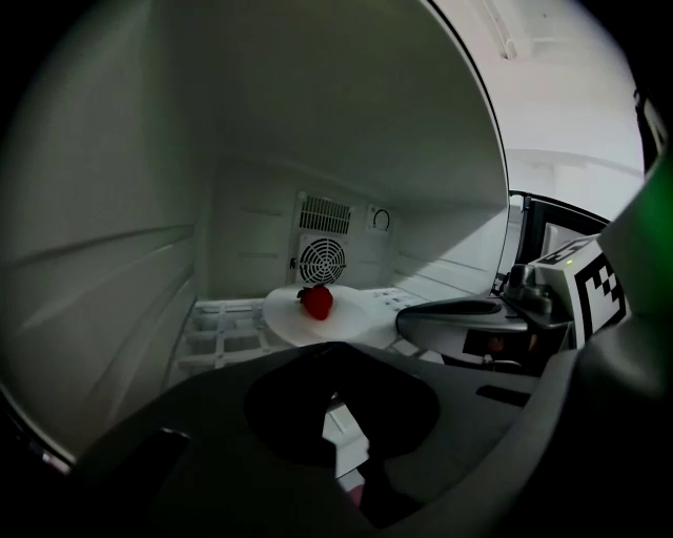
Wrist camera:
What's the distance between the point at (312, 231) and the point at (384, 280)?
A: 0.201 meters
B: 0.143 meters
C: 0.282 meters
A
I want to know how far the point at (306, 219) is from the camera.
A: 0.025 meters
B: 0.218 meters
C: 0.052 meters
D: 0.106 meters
B
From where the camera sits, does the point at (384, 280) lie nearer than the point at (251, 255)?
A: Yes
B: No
B
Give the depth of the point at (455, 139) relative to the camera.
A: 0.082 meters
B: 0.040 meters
A
